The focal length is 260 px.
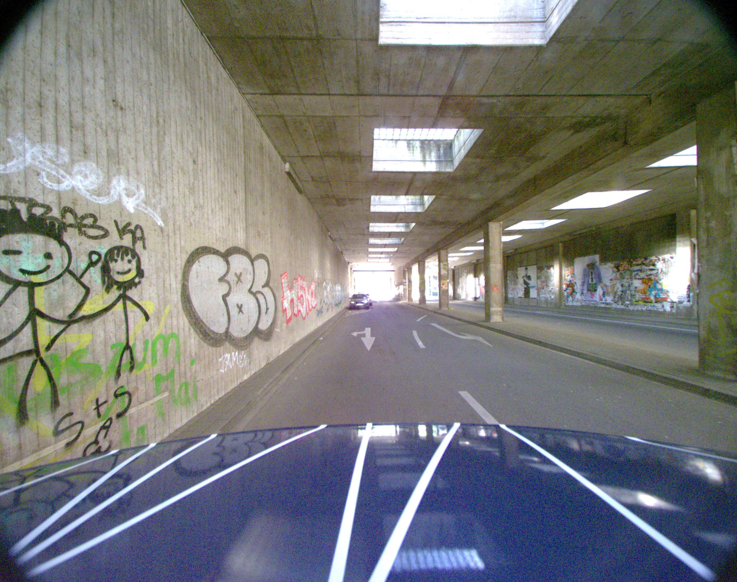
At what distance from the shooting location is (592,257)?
15.3 meters

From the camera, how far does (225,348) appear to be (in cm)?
384

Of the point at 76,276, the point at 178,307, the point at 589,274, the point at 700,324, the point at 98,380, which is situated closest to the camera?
the point at 76,276

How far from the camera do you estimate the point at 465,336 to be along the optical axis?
8.97 metres

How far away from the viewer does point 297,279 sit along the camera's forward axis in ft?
26.0

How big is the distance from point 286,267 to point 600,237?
17454 millimetres

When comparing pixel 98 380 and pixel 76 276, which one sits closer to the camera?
pixel 76 276

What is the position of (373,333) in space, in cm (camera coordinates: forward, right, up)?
(1028, 14, -156)

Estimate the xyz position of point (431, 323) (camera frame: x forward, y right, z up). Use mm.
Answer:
(12441, 2961, -1438)

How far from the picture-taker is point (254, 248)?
4.92 metres

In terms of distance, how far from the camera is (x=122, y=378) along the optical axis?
2.25 meters

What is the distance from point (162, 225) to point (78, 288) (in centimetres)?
106

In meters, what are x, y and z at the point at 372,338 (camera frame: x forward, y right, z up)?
(9.35, 0.09, -1.59)

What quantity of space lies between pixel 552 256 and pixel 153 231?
22312mm

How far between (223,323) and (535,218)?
13329mm

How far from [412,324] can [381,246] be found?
829 cm

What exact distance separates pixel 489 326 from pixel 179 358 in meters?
10.1

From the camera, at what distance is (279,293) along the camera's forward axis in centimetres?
626

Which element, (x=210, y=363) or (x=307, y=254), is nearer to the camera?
(x=210, y=363)

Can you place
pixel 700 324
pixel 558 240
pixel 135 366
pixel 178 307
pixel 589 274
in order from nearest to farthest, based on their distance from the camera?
pixel 135 366
pixel 178 307
pixel 700 324
pixel 589 274
pixel 558 240

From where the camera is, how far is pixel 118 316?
2229mm

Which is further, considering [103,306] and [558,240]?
[558,240]

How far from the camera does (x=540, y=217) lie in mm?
11897
